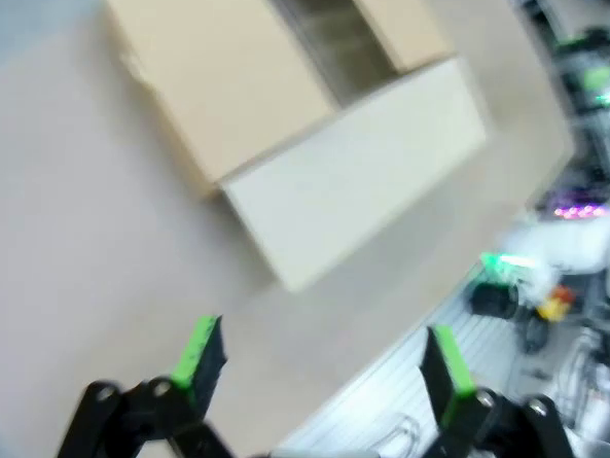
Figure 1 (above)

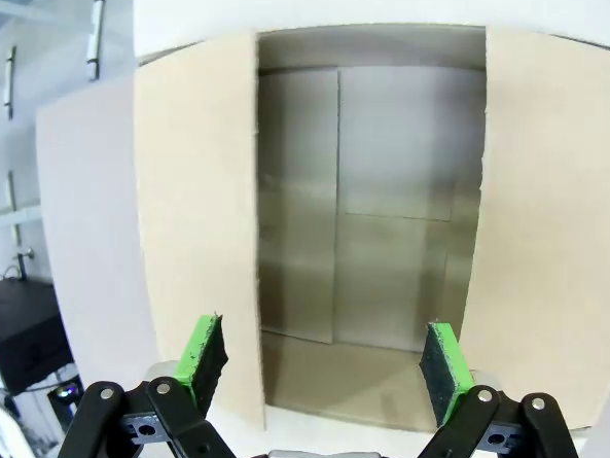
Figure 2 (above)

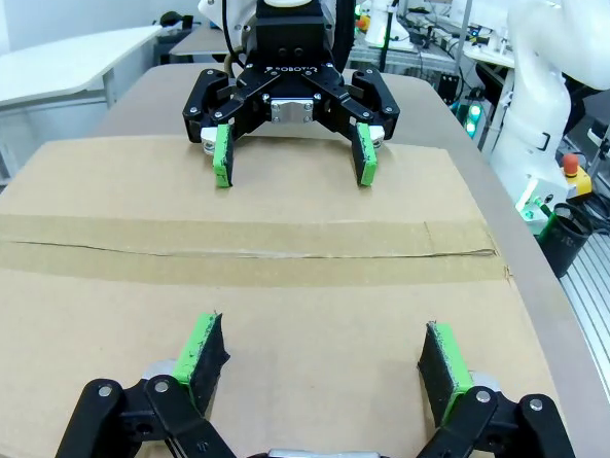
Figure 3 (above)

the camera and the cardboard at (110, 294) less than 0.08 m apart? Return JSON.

{"answer": false}

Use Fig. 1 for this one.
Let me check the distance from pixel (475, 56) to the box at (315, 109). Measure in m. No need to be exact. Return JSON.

{"answer_m": 0.45}

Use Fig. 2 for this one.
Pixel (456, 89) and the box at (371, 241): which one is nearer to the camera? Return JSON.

{"answer": "pixel (456, 89)"}

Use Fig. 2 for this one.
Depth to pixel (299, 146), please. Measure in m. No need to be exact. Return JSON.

{"answer_m": 0.32}

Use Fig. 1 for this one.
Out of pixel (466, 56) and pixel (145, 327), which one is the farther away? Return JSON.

{"answer": "pixel (466, 56)"}

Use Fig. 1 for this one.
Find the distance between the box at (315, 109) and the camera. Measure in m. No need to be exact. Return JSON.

{"answer_m": 0.35}

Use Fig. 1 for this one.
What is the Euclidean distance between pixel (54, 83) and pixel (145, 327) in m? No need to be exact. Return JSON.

{"answer_m": 0.30}

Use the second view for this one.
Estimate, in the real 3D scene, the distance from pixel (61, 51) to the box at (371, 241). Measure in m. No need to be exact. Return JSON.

{"answer_m": 2.00}

